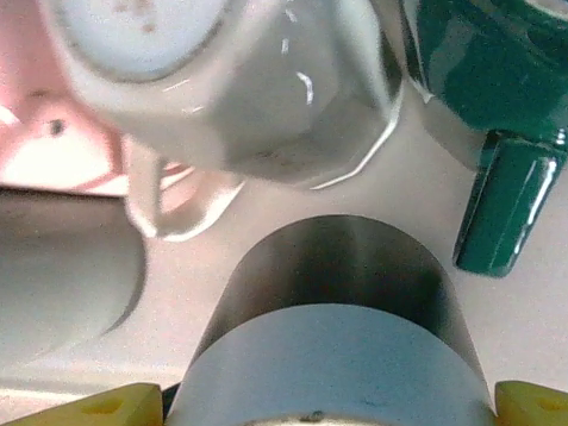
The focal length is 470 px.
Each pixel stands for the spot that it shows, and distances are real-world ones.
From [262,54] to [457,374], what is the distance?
0.074m

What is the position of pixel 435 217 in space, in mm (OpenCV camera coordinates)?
(62, 2, 187)

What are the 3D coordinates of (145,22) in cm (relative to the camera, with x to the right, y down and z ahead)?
(-2.8, -3.9, 10.0)

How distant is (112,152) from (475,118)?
122mm

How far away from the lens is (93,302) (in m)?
0.201

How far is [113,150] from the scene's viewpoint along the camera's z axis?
0.549ft

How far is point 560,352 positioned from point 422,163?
9.3 cm

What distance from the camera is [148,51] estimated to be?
99 millimetres

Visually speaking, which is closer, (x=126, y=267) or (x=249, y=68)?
(x=249, y=68)

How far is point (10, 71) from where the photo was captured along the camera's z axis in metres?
0.130

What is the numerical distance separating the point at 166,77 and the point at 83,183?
0.306 ft

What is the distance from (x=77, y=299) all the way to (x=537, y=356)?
7.26 inches

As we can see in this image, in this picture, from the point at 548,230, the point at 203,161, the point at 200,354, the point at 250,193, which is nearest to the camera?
the point at 200,354

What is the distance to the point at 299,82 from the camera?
107 millimetres

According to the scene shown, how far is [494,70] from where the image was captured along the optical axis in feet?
0.278

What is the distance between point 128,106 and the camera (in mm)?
103

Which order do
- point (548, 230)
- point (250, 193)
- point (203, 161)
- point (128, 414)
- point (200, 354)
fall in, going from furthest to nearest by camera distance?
1. point (250, 193)
2. point (548, 230)
3. point (203, 161)
4. point (200, 354)
5. point (128, 414)

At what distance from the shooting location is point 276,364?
79mm

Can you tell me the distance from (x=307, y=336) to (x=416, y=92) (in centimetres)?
13.2

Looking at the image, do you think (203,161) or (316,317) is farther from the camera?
(203,161)

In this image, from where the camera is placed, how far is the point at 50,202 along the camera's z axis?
19.4 centimetres

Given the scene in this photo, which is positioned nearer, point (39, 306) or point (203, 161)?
point (203, 161)

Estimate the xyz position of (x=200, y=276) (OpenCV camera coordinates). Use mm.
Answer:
(-39, 30, 225)
